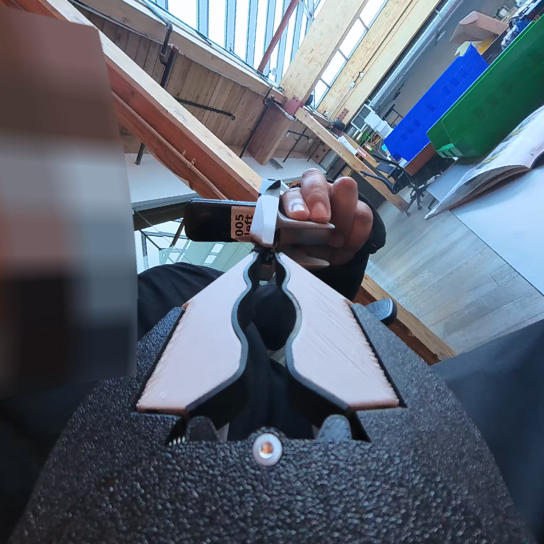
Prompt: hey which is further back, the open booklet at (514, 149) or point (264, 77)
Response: point (264, 77)

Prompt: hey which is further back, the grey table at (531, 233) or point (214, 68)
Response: point (214, 68)

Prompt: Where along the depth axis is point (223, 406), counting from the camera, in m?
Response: around 0.067 meters

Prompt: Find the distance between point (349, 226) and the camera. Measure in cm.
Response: around 23.4 centimeters

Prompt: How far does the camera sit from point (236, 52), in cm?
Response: around 487.4 centimeters

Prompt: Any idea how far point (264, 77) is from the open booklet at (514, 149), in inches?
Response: around 219.5 inches

